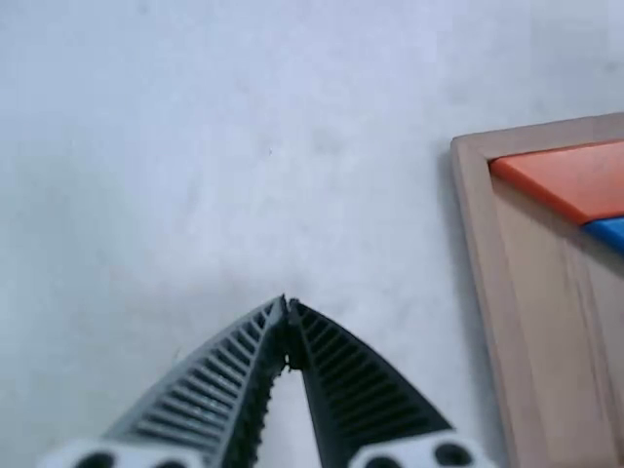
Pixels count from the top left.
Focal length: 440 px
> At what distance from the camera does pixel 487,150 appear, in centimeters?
About 14.7 cm from the camera.
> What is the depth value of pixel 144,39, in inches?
Around 6.9 in.
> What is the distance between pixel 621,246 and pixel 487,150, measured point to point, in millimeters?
The distance is about 50 mm.
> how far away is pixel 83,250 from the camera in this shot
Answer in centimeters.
Approximately 15.9 cm.
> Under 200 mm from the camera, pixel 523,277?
Yes
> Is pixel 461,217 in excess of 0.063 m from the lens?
Yes
